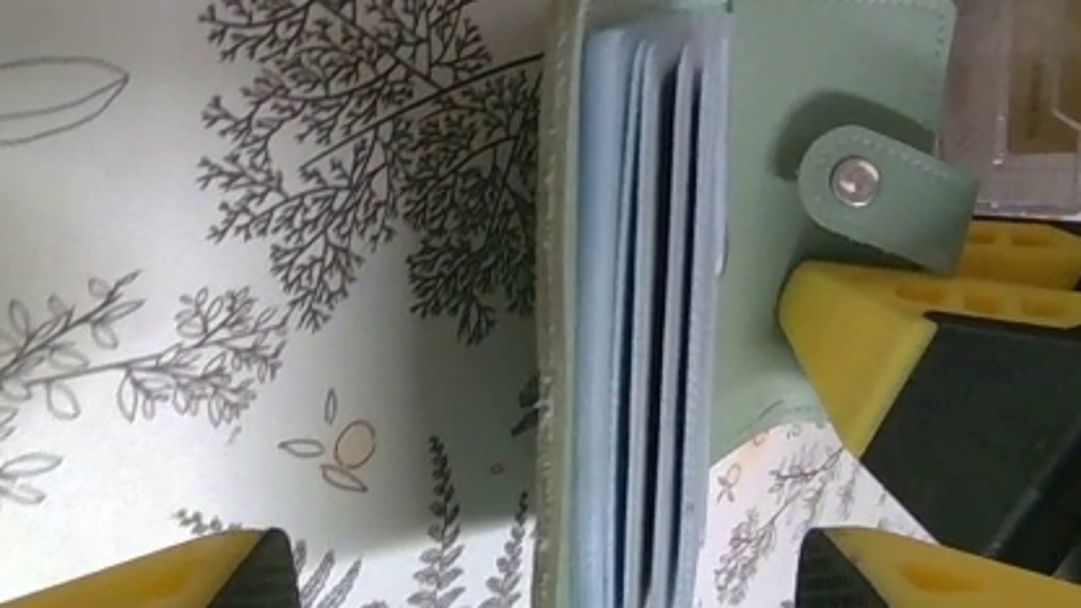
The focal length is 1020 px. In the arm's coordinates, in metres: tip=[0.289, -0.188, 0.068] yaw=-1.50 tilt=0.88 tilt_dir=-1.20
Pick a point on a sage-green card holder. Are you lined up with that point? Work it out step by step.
Sage-green card holder: at (840, 177)
Where the gripper would land if it went straight down: (220, 414)
Gap right in the image ≈ 0.133 m
Gap up in the image ≈ 0.013 m
Image right, in the arm's axes = (cos(yaw), sin(yaw)) = (cos(-1.50), sin(-1.50)) = (0.071, -0.997)
Image up, in the arm's axes = (-sin(yaw), cos(yaw)) = (0.997, 0.071)
Move = gap right × image right + gap up × image up = 0.133 × (0.071, -0.997) + 0.013 × (0.997, 0.071) = (0.022, -0.132) m
Target = tip + move = (0.289, -0.188) + (0.022, -0.132) = (0.311, -0.320) m
Distance to move = √(0.022² + (-0.132)²) = 0.134 m
Lined up (within 0.02 m)? 0.134 ≥ 0.02, so no
